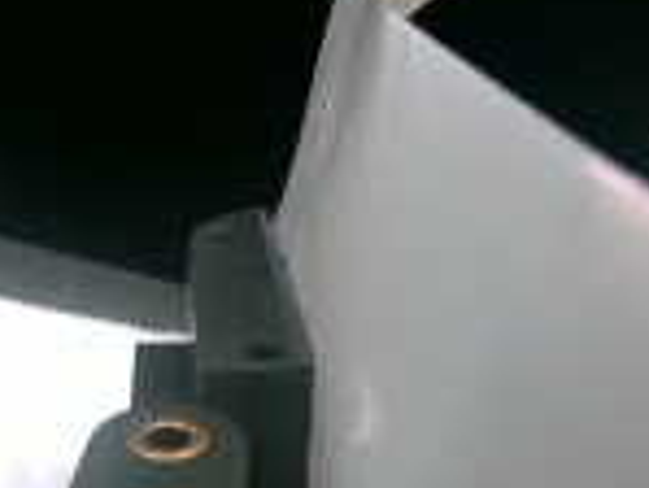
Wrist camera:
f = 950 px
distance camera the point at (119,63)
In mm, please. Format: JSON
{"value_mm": 1152}
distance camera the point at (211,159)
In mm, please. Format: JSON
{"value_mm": 1185}
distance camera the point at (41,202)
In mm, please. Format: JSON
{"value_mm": 1272}
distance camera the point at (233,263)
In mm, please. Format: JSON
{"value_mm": 110}
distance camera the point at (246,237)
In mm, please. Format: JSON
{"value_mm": 122}
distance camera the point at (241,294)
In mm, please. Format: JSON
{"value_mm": 100}
